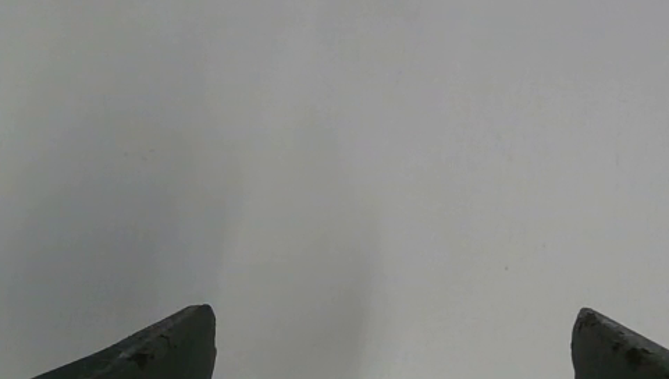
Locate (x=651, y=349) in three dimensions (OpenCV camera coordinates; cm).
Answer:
(6.0, 3.0, 10.5)

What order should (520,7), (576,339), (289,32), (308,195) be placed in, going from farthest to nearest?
1. (520,7)
2. (289,32)
3. (308,195)
4. (576,339)

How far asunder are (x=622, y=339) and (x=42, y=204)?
0.25m

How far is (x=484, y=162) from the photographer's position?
0.32 meters

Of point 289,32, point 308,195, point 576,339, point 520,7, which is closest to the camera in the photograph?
point 576,339

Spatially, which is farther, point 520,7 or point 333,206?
point 520,7

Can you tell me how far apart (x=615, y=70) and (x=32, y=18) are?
0.32 m

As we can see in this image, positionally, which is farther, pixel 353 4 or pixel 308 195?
pixel 353 4

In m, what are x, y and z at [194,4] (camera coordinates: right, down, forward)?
(-0.071, -0.094, 0.325)

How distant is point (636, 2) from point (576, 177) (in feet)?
0.45

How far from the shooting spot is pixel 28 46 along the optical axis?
303mm

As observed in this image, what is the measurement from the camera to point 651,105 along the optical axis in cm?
35.4

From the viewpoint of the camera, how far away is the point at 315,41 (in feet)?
1.08

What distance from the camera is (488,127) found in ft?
1.08

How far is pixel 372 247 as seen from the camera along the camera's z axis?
29.5cm

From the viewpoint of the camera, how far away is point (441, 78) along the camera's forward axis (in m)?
0.34

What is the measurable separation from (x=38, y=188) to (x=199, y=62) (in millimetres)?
96

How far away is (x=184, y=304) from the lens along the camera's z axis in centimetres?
27.3

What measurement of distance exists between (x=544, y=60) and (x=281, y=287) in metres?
0.20

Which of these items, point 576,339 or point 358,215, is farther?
point 358,215

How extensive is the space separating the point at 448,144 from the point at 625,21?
0.513 ft

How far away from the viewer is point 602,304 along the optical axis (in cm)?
30.5

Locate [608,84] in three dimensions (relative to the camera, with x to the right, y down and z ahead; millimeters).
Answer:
(166, -64, 354)
